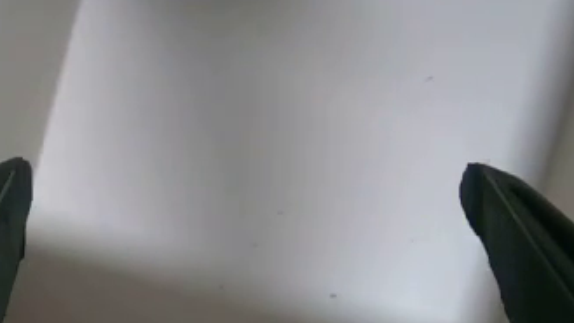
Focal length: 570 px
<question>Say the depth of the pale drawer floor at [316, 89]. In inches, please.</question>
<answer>15.0in</answer>
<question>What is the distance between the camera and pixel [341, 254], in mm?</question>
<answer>388mm</answer>
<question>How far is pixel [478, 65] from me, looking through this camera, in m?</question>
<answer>0.384m</answer>
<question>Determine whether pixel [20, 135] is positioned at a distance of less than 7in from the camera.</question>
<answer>no</answer>
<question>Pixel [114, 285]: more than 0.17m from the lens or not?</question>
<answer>yes</answer>
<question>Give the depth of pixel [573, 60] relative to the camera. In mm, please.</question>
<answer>370mm</answer>
